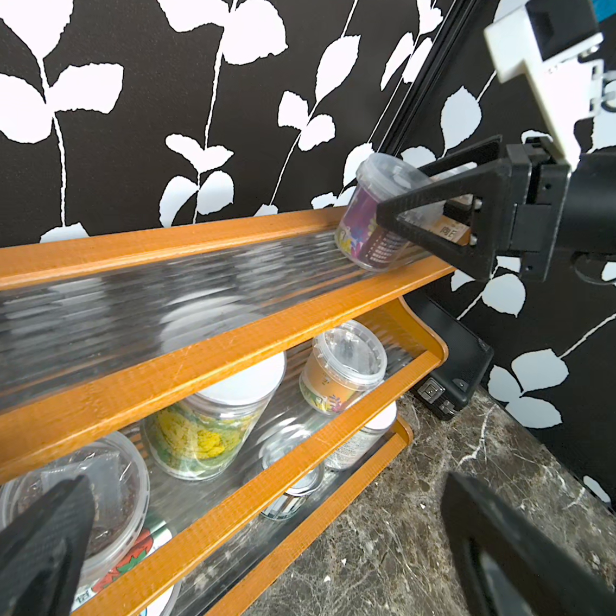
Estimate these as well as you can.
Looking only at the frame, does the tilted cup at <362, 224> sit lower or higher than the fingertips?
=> higher
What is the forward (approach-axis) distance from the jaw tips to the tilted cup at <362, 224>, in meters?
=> 0.212
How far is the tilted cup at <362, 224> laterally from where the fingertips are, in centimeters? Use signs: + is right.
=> 7.3
